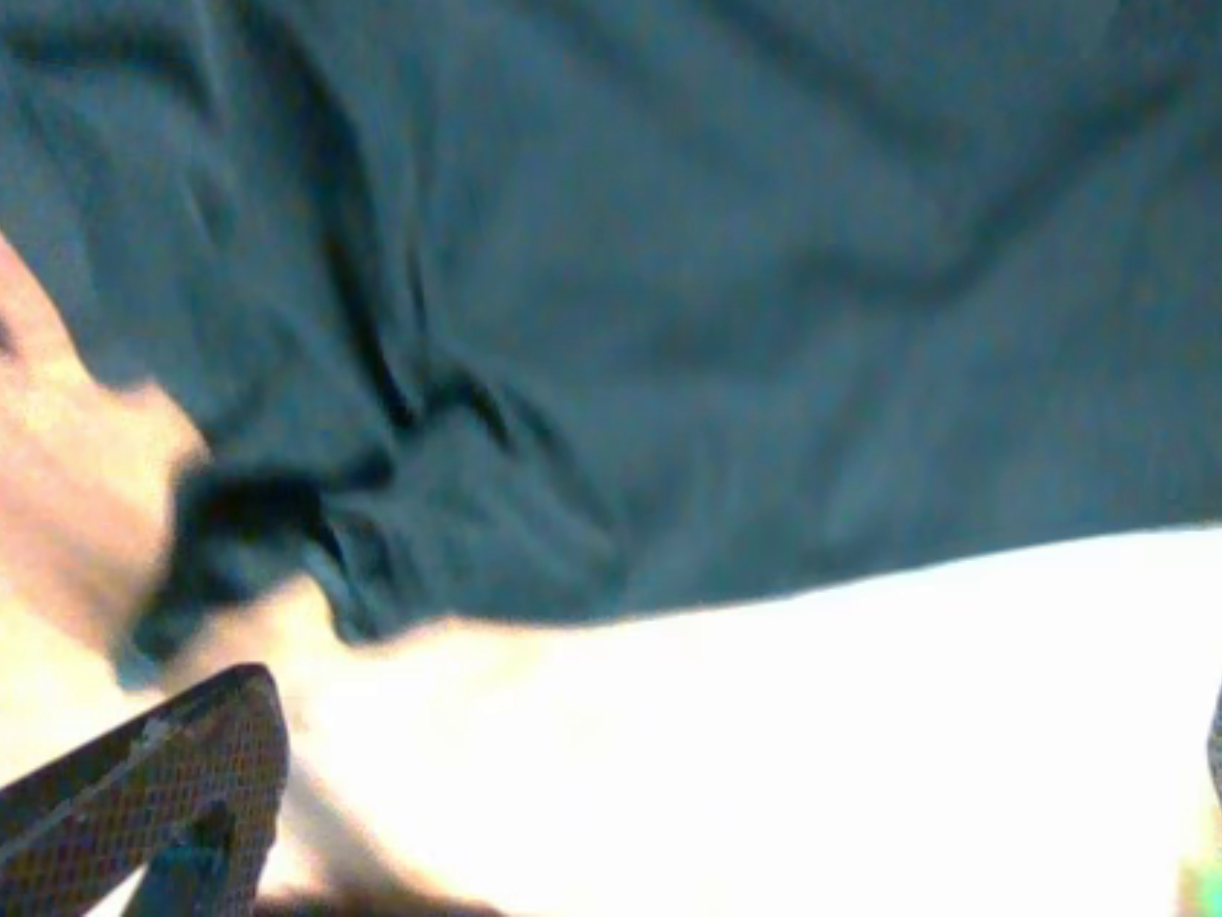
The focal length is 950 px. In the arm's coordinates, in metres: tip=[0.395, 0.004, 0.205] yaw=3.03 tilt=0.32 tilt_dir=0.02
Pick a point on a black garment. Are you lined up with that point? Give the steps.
Black garment: at (712, 236)
Where the gripper would land: (975, 196)
Offset right in the image ≈ -0.084 m
Offset up in the image ≈ -0.022 m
Image right, in the arm's axes = (cos(yaw), sin(yaw)) = (cos(3.03), sin(3.03)) = (-0.994, 0.111)
Image up, in the arm's axes = (-sin(yaw), cos(yaw)) = (-0.111, -0.994)
Move = offset right × image right + offset up × image up = -0.084 × (-0.994, 0.111) + (-0.022) × (-0.111, -0.994) = (0.086, 0.013) m
New position = tip + move = (0.395, 0.004) + (0.086, 0.013) = (0.481, 0.017) m
Distance to move = √(0.086² + 0.013²) = 0.087 m
Lined up (within 0.02 m)? 0.087 ≥ 0.02, so no
